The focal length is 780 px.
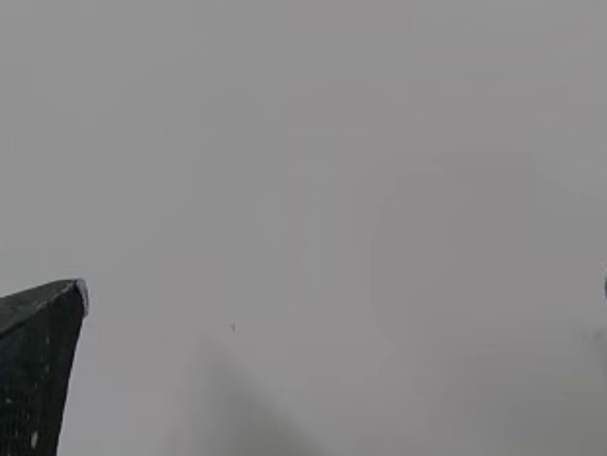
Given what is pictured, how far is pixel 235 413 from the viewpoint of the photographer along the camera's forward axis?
5.67 inches

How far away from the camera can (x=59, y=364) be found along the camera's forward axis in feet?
0.300

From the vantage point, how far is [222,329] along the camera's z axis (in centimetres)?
15.3

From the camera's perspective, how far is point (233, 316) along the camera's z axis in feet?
0.507

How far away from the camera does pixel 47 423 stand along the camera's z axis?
86mm

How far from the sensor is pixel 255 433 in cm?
14.2
